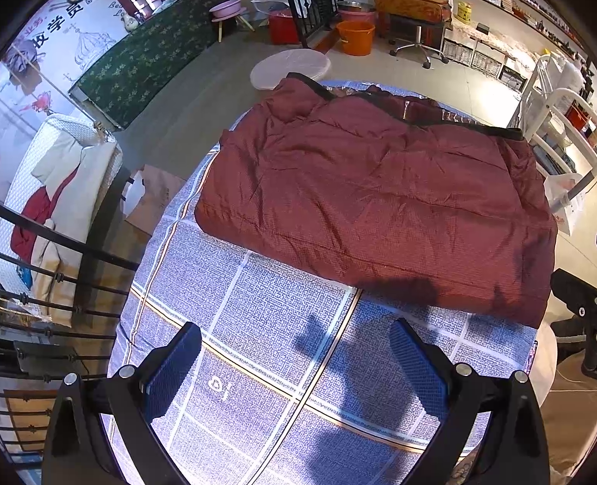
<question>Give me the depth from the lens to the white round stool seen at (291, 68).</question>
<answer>Roughly 721 mm from the viewpoint.</answer>
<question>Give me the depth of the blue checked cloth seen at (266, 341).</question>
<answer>Roughly 297 mm from the viewpoint.</answer>
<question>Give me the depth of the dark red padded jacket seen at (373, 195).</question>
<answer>Roughly 247 mm from the viewpoint.</answer>
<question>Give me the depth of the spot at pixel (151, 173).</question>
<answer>Roughly 872 mm from the viewpoint.</answer>
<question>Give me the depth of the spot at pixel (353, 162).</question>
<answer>Roughly 270 mm from the viewpoint.</answer>
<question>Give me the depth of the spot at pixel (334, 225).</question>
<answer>Roughly 246 mm from the viewpoint.</answer>
